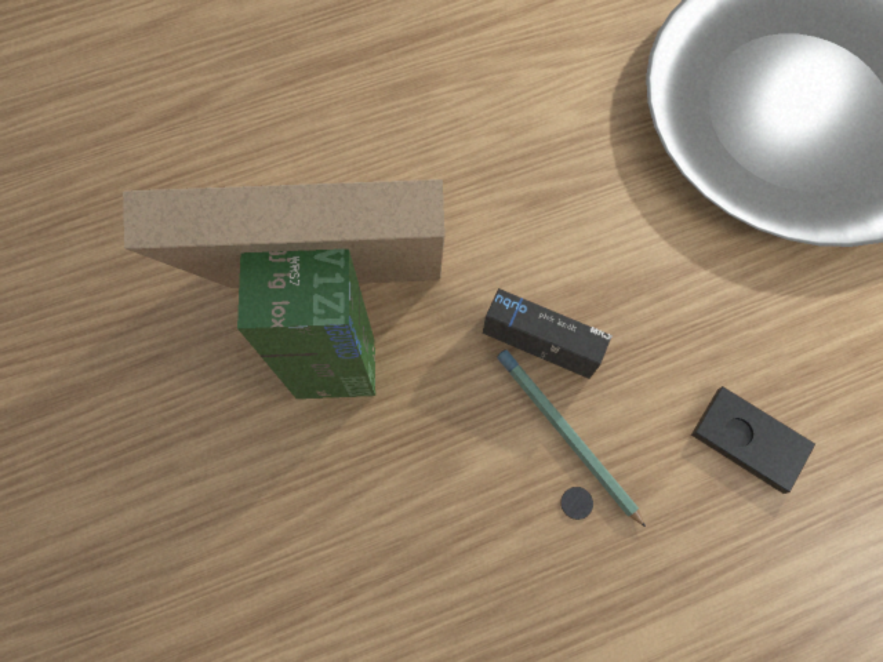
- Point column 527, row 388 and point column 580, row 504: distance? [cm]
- Approx. 7.2 centimetres
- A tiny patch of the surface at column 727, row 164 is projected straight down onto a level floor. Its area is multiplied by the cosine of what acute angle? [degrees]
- Approx. 20 deg
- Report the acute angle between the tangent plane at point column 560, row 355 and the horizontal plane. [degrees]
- Approx. 89 deg
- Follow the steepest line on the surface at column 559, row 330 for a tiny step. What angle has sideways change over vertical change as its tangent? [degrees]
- Approx. 90 deg
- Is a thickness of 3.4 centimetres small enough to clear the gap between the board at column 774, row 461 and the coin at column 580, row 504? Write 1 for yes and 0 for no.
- 1
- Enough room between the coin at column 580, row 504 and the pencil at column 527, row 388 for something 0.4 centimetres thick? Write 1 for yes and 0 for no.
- 1
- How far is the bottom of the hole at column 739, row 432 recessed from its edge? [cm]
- Approx. 0.3 centimetres
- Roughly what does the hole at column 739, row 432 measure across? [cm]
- Approx. 1.7 centimetres
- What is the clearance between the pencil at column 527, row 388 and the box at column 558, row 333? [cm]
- Approx. 0.5 centimetres
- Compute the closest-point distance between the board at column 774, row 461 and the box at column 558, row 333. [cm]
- Approx. 6.6 centimetres
